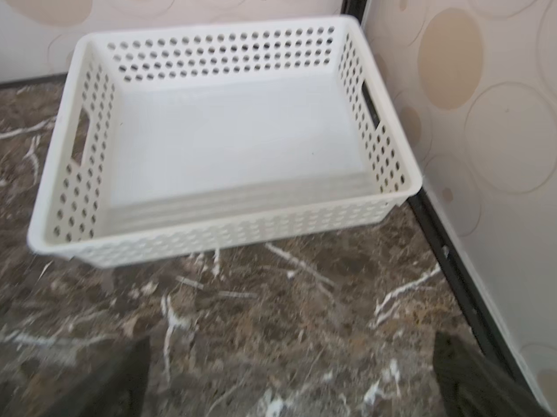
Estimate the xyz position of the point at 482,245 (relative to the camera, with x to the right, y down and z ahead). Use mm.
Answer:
(242, 40, 345)

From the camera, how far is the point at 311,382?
0.283 m

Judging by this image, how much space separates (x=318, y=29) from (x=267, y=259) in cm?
28.8

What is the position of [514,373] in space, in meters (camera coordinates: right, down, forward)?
(0.252, 0.164, 0.318)

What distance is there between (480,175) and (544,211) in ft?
0.244

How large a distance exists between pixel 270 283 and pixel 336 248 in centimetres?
8.1

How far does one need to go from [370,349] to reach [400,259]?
9.3 centimetres

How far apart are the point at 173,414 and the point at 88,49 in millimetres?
369

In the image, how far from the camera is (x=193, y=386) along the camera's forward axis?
28.3cm

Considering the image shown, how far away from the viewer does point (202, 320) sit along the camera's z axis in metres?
0.304

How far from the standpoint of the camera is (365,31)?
1.565ft

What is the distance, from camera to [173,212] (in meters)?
0.344

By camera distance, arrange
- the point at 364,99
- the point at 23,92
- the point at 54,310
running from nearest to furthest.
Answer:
the point at 54,310
the point at 364,99
the point at 23,92

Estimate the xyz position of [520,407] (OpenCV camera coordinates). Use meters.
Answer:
(0.052, 0.040, 0.065)

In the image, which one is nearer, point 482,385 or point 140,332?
point 482,385

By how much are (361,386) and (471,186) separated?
240 mm

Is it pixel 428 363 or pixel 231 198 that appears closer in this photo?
pixel 428 363

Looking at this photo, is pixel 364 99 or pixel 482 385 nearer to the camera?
pixel 482 385

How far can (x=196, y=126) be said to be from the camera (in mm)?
391

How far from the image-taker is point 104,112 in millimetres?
363

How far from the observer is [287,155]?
374mm

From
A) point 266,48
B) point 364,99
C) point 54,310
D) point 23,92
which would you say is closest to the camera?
point 54,310

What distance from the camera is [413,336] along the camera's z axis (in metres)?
0.297
